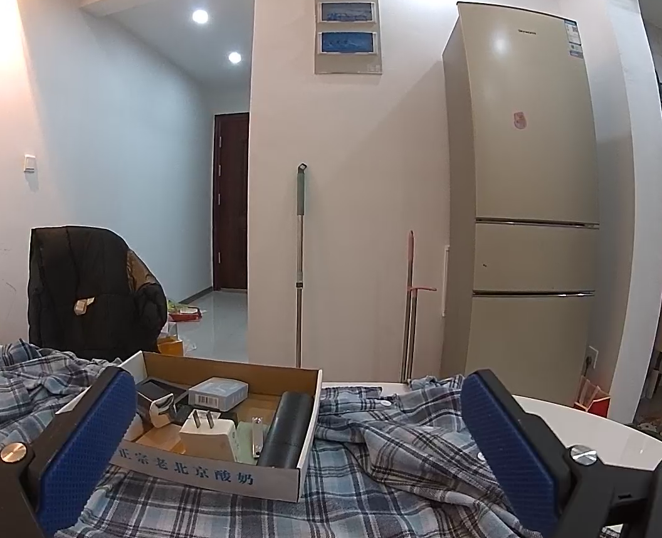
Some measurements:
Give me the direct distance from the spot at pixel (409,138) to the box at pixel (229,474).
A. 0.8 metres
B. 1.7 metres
B
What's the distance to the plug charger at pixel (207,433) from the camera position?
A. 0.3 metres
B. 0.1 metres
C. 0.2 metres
A
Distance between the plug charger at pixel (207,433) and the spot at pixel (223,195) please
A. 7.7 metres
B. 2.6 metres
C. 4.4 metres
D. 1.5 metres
C
